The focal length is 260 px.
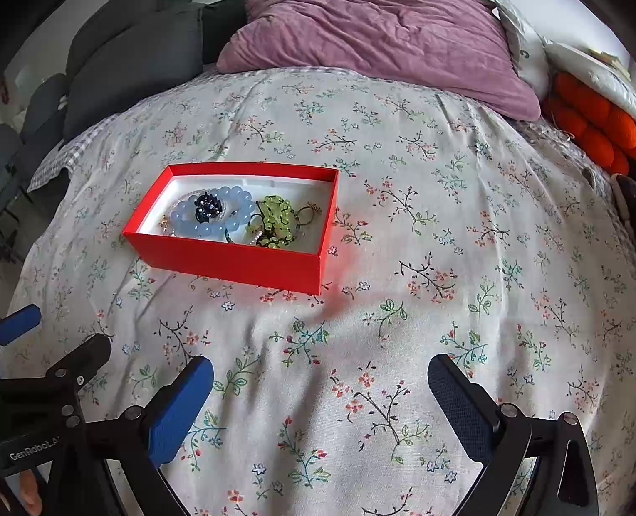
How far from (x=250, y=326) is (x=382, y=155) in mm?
249

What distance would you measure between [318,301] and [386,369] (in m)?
0.075

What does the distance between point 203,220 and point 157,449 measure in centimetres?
18.3

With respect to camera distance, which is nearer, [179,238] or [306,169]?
[179,238]

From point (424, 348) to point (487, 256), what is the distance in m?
0.123

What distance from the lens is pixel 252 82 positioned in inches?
15.11

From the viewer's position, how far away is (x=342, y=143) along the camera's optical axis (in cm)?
30.4

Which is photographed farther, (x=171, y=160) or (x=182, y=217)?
(x=171, y=160)

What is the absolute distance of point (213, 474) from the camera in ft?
0.396

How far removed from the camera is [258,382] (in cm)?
16.3

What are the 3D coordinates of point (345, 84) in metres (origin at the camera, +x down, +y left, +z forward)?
(-0.296, -0.044, 0.361)

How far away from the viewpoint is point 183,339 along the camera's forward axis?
0.586 feet

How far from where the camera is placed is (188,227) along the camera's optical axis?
0.195 meters

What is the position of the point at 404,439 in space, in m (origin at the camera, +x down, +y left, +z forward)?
(0.121, -0.059, 0.134)

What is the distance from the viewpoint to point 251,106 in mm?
334

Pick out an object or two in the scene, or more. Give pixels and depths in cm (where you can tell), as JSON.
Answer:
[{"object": "red box", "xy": [233, 262], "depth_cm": 18.2}, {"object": "orange knotted cushion", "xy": [600, 129]}, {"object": "purple pillow", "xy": [375, 42]}, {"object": "light blue bead bracelet", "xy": [233, 202]}]

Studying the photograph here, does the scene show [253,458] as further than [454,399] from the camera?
Yes

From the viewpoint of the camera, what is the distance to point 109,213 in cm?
26.9
